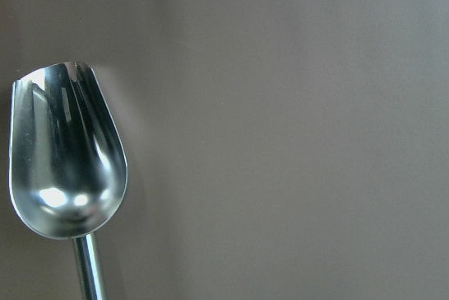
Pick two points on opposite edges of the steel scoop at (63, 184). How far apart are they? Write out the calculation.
Physical size: about 9.6 cm
Endpoints: (9, 184), (127, 184)
Apparent size = 127 - 9 = 118 px
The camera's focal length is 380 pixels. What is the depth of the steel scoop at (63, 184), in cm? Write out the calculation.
Depth = focal length * physical size / apparent size = 380 * 9.6 / 118 = 30.9 cm
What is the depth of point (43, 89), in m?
0.326
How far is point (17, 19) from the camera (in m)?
0.337
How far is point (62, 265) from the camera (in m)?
0.354
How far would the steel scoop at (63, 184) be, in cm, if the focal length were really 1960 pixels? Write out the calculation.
Depth = focal length * physical size / apparent size = 1960 * 9.6 / 118 = 159.5 cm
